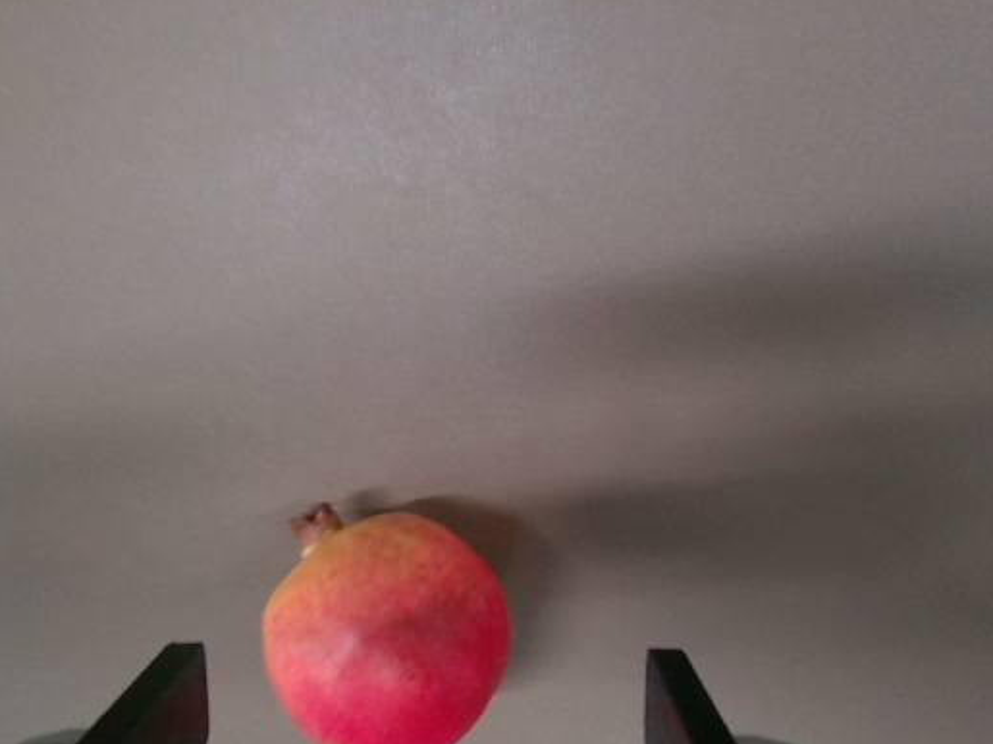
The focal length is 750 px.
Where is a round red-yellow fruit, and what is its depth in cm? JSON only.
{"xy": [386, 638], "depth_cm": 21.2}
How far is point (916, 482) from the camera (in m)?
0.237
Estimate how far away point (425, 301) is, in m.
0.253
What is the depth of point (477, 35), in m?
0.230
